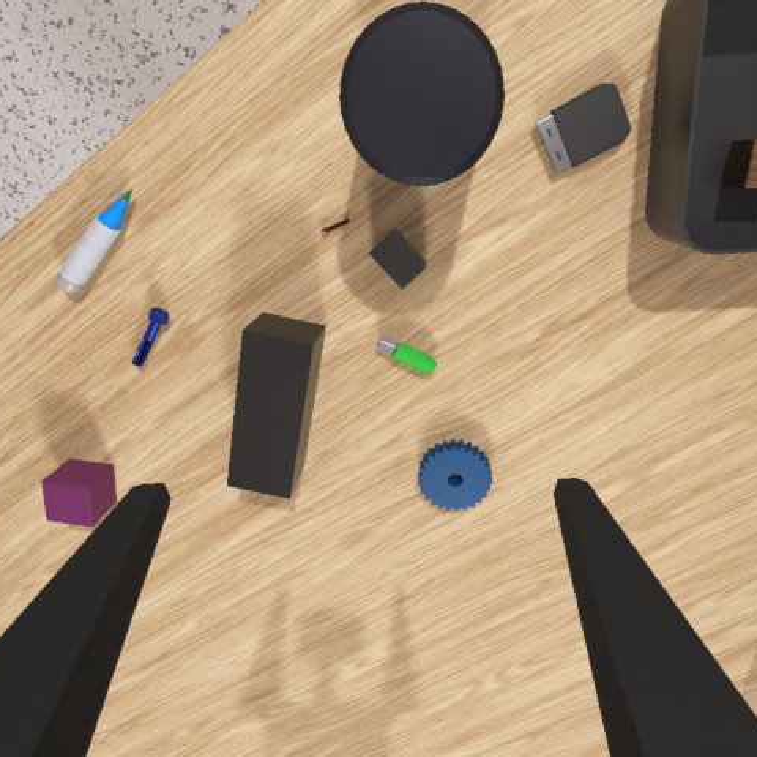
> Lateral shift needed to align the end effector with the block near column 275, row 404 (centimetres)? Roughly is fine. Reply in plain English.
To be in line with the block near column 275, row 404, the fingertips should slide 8cm left.
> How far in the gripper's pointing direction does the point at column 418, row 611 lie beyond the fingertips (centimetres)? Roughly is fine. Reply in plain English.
The gripper's remaining advance to be level with the point at column 418, row 611 is 16cm.
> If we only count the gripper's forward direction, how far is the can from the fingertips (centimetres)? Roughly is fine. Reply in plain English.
Only counting the approach direction, the can is forward of the fingertip plane by 20cm.
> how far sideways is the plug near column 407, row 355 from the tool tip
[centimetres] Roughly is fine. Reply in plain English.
Measured sideways from the fingers, the position of the plug near column 407, row 355 is 1cm right.
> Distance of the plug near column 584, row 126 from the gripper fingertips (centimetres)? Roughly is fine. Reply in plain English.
Right now, the plug near column 584, row 126 is 30cm from the gripper tips.
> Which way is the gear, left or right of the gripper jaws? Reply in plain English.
Relative to the gripper, the gear is on the right.
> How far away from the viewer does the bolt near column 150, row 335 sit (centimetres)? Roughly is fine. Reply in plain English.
In camera coordinates, the bolt near column 150, row 335 has a depth of 40cm.
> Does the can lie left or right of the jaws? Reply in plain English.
The side of the gripper that the can is on is the right.
